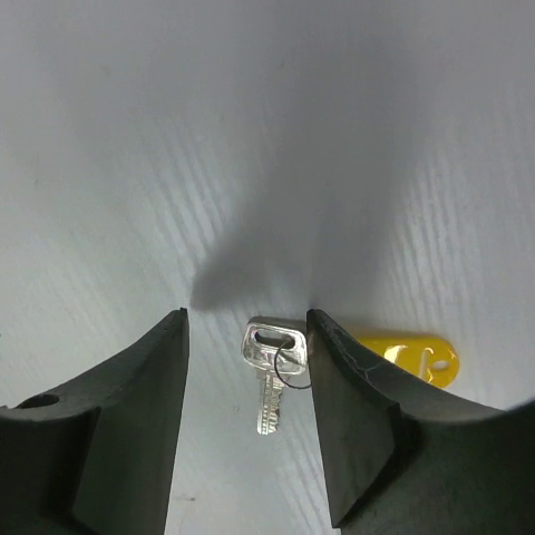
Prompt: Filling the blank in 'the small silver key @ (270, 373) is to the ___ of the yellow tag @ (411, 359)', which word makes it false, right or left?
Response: right

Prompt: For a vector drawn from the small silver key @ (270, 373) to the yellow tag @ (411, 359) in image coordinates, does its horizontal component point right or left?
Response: right

